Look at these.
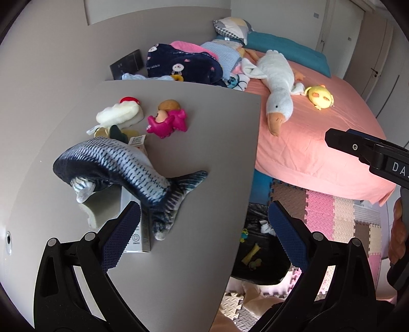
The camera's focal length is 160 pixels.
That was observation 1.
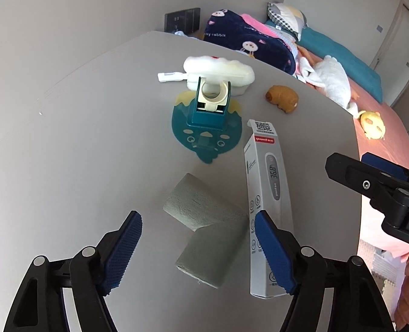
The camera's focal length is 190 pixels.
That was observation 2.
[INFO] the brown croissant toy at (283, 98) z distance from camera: 21.9 cm.
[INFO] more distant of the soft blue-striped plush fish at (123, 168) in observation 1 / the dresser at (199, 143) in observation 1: The dresser.
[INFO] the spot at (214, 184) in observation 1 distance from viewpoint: 20.3 cm.
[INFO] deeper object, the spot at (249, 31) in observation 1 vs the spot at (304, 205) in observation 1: The spot at (249, 31) in observation 1.
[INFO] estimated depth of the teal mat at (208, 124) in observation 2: 19.5 cm.
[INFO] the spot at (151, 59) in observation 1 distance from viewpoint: 49.1 cm.
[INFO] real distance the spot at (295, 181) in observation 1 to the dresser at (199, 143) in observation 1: 93.0 cm.
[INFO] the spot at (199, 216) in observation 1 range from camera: 18.1 cm.
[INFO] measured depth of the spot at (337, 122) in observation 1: 73.6 cm.
